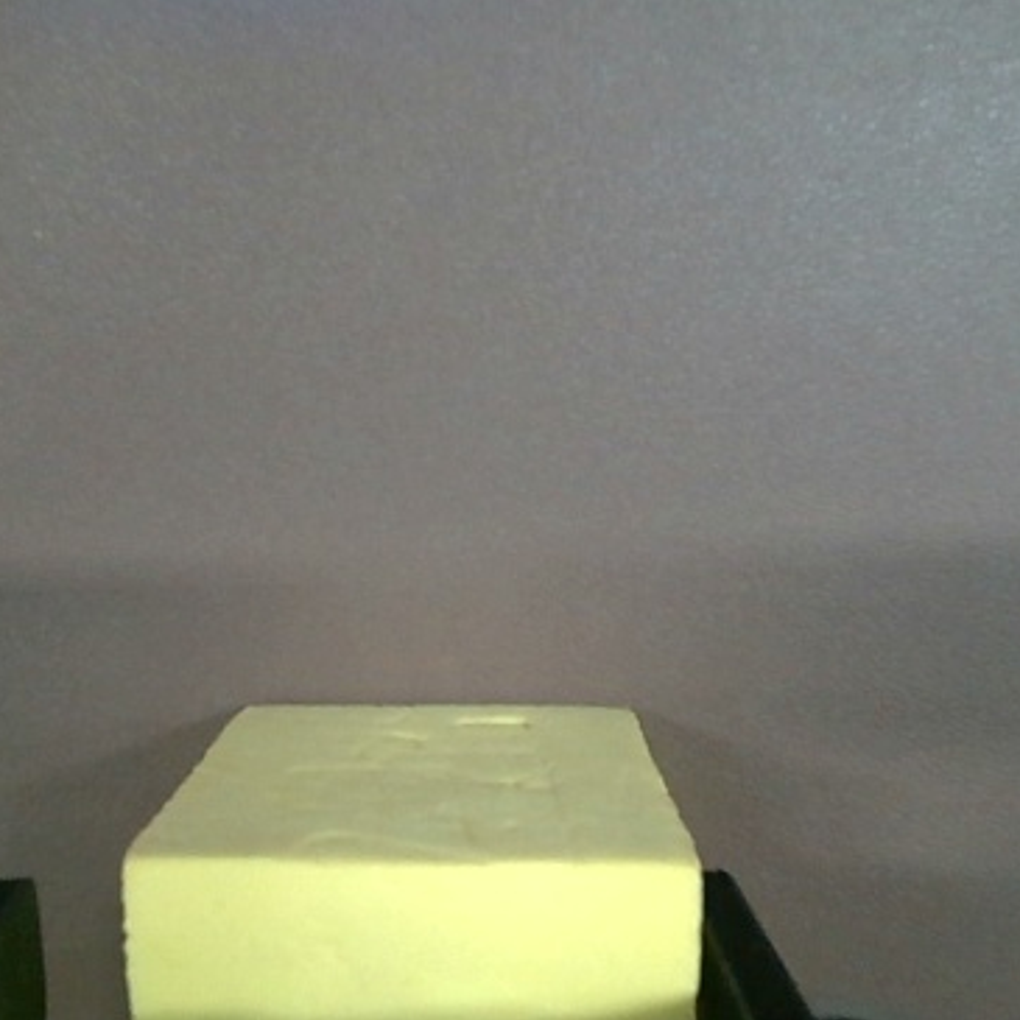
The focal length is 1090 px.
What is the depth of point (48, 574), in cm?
17.7
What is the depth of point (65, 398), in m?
0.17
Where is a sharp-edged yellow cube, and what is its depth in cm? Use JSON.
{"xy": [417, 920], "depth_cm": 11.5}
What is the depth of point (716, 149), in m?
0.17
